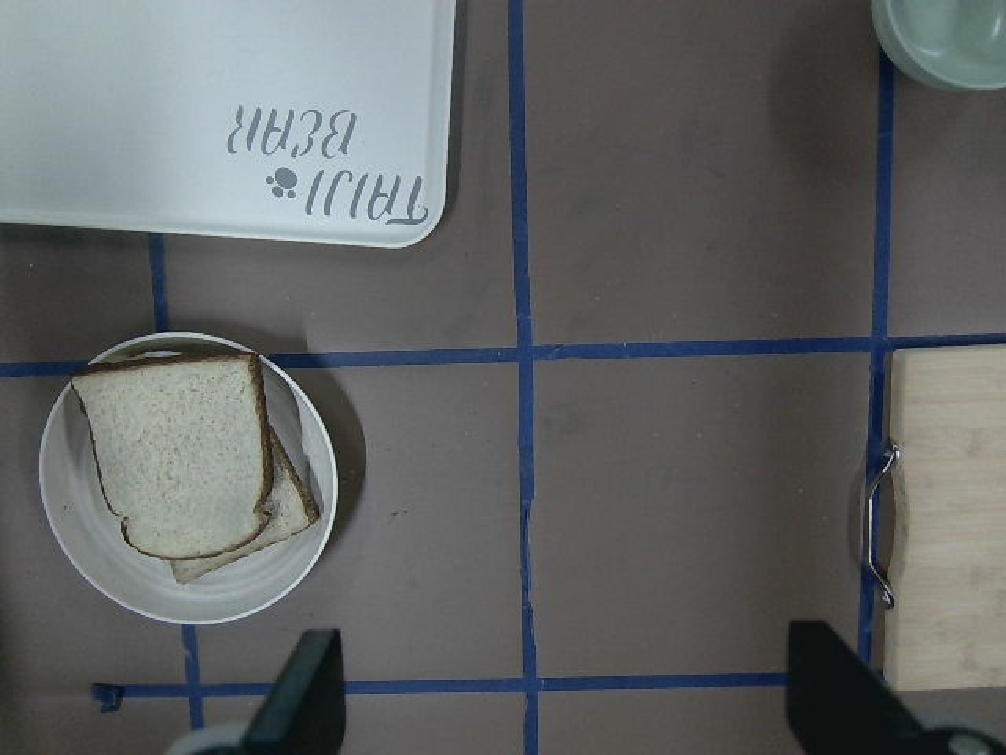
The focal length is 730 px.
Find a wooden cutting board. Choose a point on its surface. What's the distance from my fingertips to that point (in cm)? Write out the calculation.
Where the fingertips would meet: at (559, 640), depth ≈ 16.0 cm
Wooden cutting board: at (948, 392), depth ≈ 47.6 cm
Forward = object depth − fingertip depth = 47.6 − 16.0 = 31.6 cm
Right of the fingertips ≈ 27.7 cm
Down from the fingertips ≈ -4.8 cm
Straight-line distance = √(forward² + right² + down²) = √(31.6² + 27.7² + (-4.8)²) = 42.3 cm
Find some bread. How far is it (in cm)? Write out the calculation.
Position in the image: (179, 423)
Opposite edges: (163, 357), (190, 557)
Size in the image = √((190 − 163)² + (557 − 357)²) = 202 px
Physical size ≈ 13.6 cm
Depth = focal length × physical size / size in the image = 730 × 13.6 / 202 = 49.1 cm
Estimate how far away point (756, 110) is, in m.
0.47
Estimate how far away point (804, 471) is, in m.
0.50
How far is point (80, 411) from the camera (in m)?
0.45
